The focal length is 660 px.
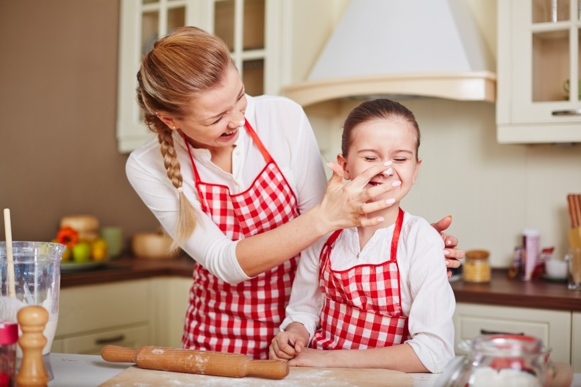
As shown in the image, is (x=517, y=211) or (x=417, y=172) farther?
(x=517, y=211)

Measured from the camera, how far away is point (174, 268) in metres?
2.77

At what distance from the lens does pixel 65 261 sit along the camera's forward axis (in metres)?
2.68

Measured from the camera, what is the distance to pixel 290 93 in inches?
106

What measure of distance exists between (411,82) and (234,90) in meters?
1.23

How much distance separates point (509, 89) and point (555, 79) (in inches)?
6.2

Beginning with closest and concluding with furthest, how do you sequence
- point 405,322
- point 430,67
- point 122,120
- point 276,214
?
point 405,322 < point 276,214 < point 430,67 < point 122,120

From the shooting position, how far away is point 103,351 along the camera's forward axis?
113 cm

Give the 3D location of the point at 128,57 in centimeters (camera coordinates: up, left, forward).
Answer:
(66, 78, 319)

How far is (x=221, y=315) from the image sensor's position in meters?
1.62

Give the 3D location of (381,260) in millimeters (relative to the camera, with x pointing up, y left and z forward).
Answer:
(-131, -178, 1295)

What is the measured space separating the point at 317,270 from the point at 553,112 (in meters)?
1.33

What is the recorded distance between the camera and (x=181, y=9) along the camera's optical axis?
307cm

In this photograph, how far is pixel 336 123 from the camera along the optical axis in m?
2.98

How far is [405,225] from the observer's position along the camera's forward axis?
52.0 inches

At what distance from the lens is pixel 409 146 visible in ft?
4.26

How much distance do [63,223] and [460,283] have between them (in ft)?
5.71

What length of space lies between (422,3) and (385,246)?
152cm

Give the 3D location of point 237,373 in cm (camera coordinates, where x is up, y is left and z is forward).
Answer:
(-28, 8, 103)

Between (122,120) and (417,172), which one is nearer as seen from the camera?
(417,172)

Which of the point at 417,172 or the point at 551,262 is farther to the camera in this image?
the point at 551,262

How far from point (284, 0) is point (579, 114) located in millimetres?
1245

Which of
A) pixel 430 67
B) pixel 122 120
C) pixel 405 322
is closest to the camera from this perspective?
pixel 405 322
